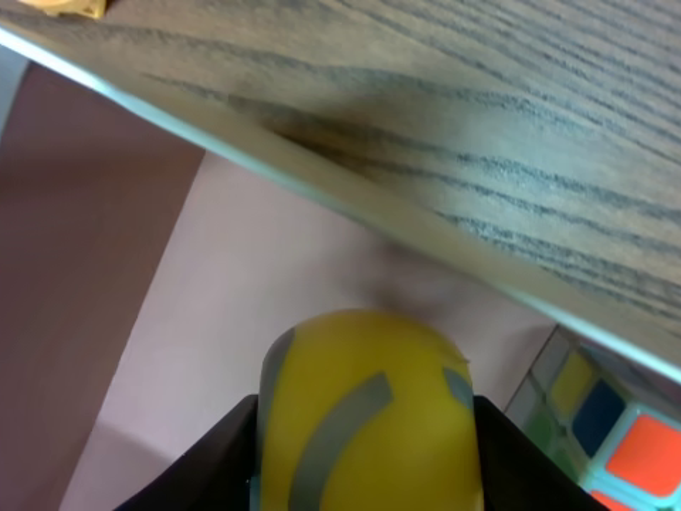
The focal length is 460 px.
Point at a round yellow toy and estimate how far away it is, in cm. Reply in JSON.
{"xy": [369, 440], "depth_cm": 7.5}
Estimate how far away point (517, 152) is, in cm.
14.6
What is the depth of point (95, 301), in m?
0.134
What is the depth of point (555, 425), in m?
0.119
